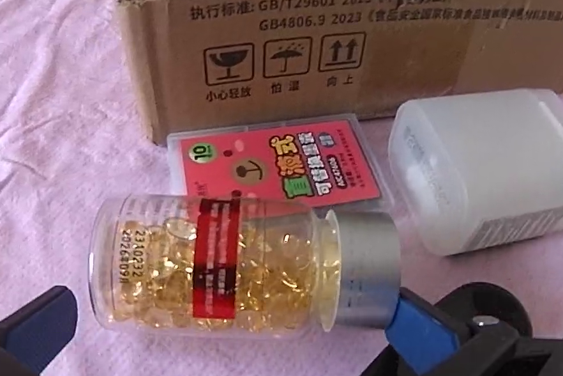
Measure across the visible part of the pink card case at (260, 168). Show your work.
Actual size ≈ 7.8 cm
Opposite edges: (183, 177), (366, 158)
Apparent size = √((366 − 183)² + (177 − 158)²) = 184 px
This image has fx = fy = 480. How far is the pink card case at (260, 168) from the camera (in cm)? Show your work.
Distance = focal length × actual size ÷ apparent size = 480 × 7.8 ÷ 184 = 20.3 cm
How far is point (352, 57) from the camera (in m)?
0.193
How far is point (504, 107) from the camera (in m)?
0.175
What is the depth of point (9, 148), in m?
0.216
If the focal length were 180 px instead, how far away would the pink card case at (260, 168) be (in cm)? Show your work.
Distance = focal length × actual size ÷ apparent size = 180 × 7.8 ÷ 184 = 7.6 cm
